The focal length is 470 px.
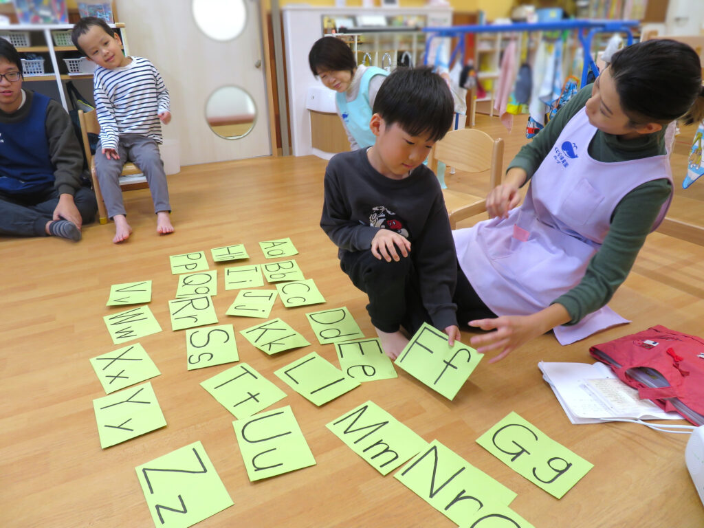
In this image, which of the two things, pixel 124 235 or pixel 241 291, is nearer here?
pixel 241 291

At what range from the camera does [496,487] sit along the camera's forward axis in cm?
77

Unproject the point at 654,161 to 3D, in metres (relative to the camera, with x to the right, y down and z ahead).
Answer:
(0.57, -0.19, 0.89)

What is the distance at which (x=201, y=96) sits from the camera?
271 cm

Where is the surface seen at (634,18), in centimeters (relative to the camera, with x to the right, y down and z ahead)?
(13, -11, 21)

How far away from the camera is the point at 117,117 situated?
199 centimetres

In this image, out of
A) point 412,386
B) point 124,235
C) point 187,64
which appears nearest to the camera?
point 412,386

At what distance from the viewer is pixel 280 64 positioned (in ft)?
9.19

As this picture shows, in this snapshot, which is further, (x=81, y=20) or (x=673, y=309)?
(x=81, y=20)

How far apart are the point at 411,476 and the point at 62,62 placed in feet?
7.78

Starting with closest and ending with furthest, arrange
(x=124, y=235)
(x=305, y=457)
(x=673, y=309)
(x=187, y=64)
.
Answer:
(x=305, y=457) < (x=673, y=309) < (x=124, y=235) < (x=187, y=64)

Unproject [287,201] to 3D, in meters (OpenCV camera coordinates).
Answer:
(-0.30, -0.29, 2.19)

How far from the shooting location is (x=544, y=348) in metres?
1.14

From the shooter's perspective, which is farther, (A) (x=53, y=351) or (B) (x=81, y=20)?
(B) (x=81, y=20)

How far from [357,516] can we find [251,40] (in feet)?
8.81

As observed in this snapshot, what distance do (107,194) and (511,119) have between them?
1.82 metres

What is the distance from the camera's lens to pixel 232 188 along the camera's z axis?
7.82 feet

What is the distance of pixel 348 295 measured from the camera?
138 centimetres

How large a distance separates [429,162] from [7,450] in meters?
1.38

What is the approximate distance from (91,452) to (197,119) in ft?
7.45

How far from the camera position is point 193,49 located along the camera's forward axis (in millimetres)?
2613

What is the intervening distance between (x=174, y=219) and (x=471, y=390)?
1.48m

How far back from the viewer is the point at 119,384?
1019 millimetres
